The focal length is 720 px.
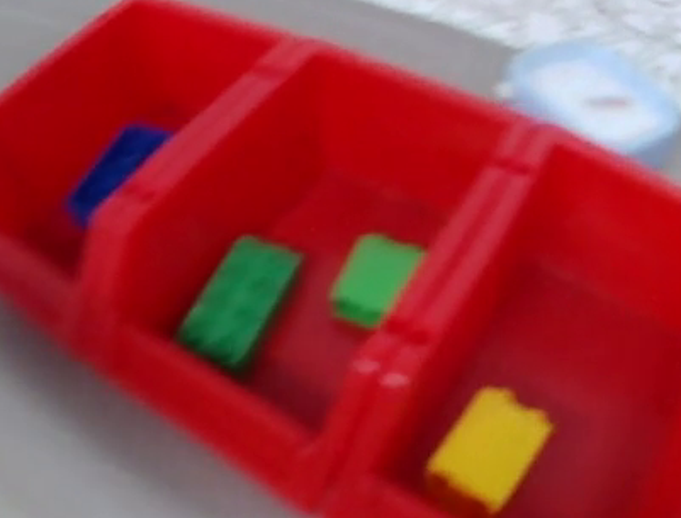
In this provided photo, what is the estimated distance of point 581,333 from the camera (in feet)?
1.04

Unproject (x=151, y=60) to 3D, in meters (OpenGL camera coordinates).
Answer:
(-0.109, 0.118, -0.399)

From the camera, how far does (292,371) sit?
31.1 cm

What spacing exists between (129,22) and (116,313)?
0.611 feet

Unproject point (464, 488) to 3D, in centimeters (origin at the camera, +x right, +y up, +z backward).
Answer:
(4.6, -8.2, -24.4)

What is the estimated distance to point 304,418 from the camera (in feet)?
0.97

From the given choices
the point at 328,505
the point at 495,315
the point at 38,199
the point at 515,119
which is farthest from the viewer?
the point at 38,199

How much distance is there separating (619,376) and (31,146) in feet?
1.04

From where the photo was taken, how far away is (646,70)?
1.431ft

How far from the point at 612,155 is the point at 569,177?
0.02 m

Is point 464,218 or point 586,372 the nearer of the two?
point 464,218

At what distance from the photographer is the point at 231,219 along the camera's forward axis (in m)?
0.33

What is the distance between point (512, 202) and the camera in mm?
263

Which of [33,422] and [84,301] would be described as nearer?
[84,301]

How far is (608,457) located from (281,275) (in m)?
0.17

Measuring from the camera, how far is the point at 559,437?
28.7cm

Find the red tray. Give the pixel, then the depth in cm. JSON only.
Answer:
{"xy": [245, 408], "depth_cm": 25.4}

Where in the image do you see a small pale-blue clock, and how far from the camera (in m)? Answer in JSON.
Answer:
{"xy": [593, 97], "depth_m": 0.370}

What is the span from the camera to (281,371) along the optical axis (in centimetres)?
31.1
